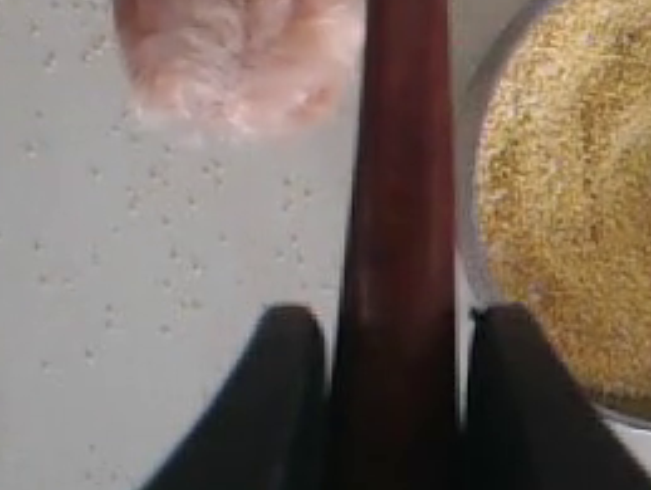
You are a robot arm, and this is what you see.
The range from the camera to the point at (619,202) is 367 millimetres.
Measured from the camera, the farther of the point at (270,71) and the point at (514,11) is the point at (514,11).
In camera coordinates, the point at (49,335) has a depth of 372 millimetres.
The point at (232,179) has a depth from the camera of 379 millimetres.
Measured from the camera, the point at (242,280) is 384 millimetres away.
Judging by eye, the point at (179,430) is 385 millimetres from the camera.
